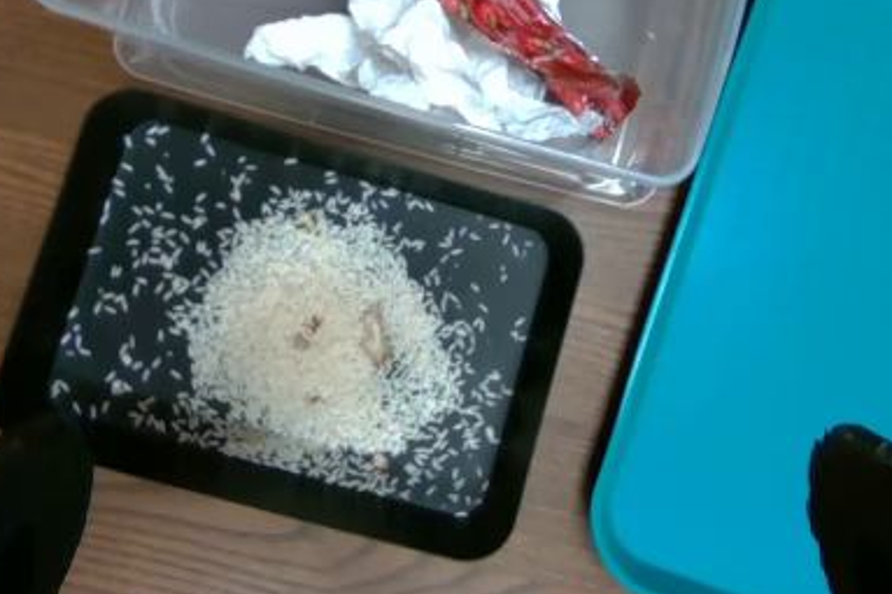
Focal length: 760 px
To bring the tool in line with the black tray at column 133, row 450, nudge it left.
Along the gripper's pointing direction, the black tray at column 133, row 450 lies ahead of the fingertips by 23 cm.
